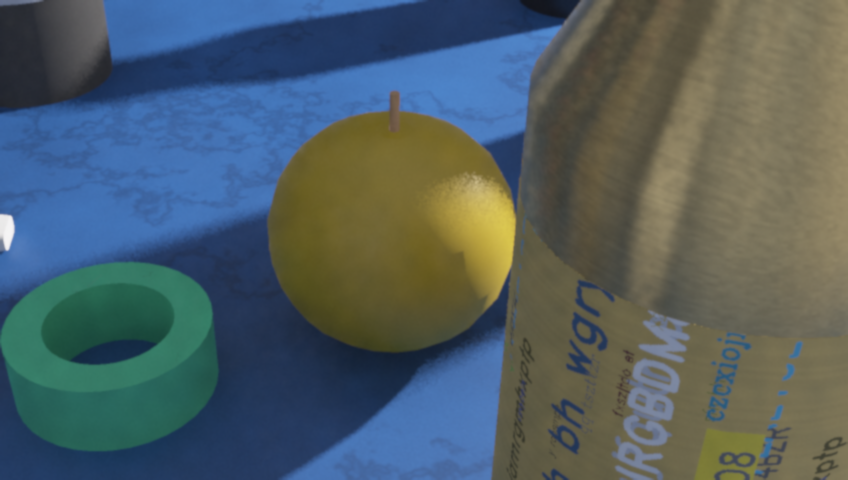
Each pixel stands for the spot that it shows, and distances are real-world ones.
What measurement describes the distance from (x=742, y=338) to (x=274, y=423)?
0.154 metres

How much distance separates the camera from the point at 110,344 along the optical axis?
28.5 centimetres

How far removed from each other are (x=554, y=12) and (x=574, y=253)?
35.2 cm

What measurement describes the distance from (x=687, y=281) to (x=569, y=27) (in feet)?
0.129

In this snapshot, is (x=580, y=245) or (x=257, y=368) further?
(x=257, y=368)

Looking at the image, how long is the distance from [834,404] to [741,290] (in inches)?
0.98

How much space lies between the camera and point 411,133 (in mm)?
262

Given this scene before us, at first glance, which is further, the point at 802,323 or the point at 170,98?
the point at 170,98

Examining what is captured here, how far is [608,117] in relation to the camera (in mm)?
132

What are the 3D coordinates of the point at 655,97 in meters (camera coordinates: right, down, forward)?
(0.028, -0.017, 0.128)

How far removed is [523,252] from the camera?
0.514ft

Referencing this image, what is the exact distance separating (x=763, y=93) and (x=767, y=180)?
0.40 inches

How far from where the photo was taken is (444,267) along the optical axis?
252 mm

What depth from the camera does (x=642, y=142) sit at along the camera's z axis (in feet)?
0.423

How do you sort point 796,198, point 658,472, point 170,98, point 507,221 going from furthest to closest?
point 170,98 → point 507,221 → point 658,472 → point 796,198

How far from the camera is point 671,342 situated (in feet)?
0.451

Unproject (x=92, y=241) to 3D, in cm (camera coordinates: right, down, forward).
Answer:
(-10.1, 0.0, 32.4)

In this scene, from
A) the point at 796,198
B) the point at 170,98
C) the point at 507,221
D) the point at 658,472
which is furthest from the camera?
the point at 170,98

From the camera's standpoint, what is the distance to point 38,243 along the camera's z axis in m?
0.322

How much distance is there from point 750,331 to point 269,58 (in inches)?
12.98

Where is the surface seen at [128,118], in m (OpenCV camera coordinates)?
(-0.108, -0.044, 0.388)

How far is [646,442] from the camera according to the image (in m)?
0.148
